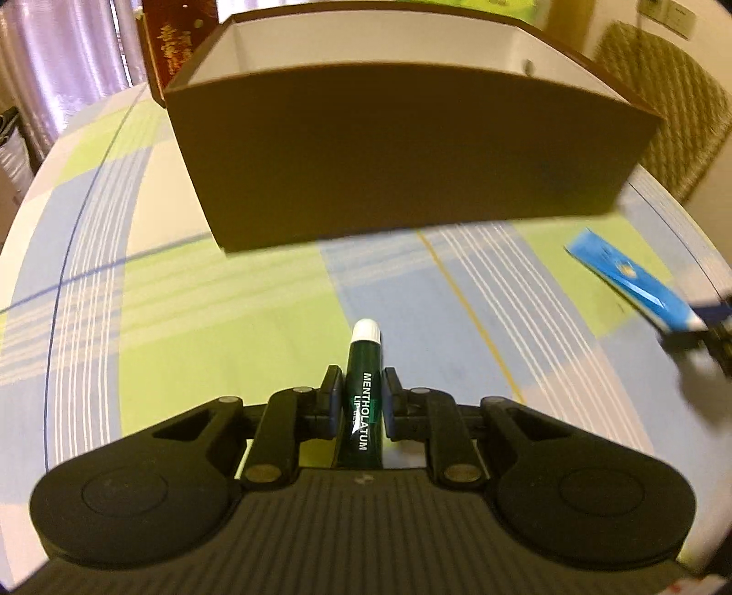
* **farther of the point at (222, 184) and the point at (426, 41):** The point at (426, 41)
* **the point at (340, 118) ↔ the point at (426, 41) distance:** 27.5 centimetres
* **the point at (548, 363) vs the point at (340, 118) farther:** The point at (548, 363)
* **sensor-to-point at (204, 142) distance:** 14.4 centimetres
* **the point at (429, 123) depth (from camera):** 15.9 centimetres
* **camera range to the point at (265, 122):** 14.4 centimetres
* **range the point at (429, 123) to the point at (204, 142):** 11.5 centimetres
